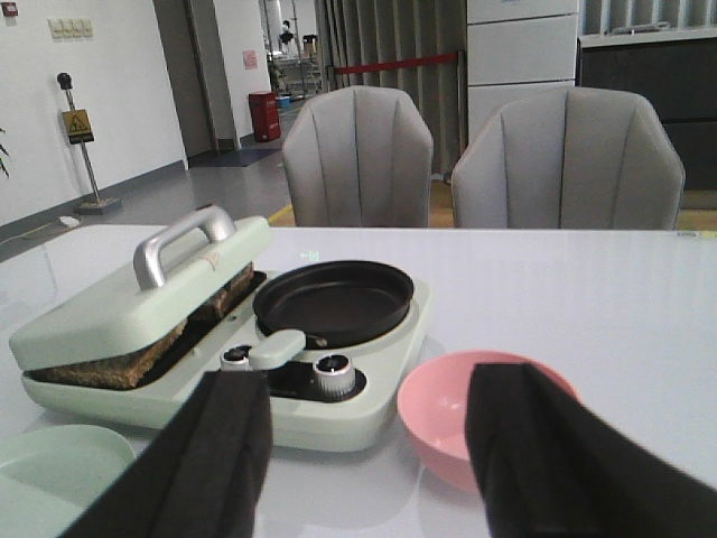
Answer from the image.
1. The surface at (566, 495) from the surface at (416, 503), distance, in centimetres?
35.9
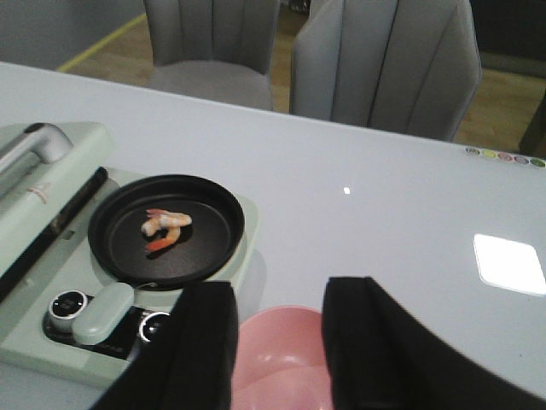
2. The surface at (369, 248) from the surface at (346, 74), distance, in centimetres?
77.6
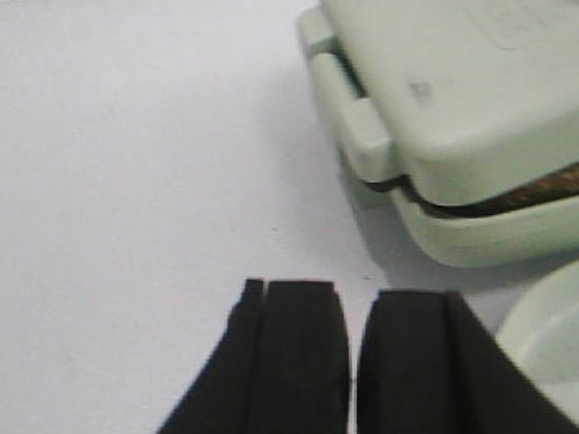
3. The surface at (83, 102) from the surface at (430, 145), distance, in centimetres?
36.9
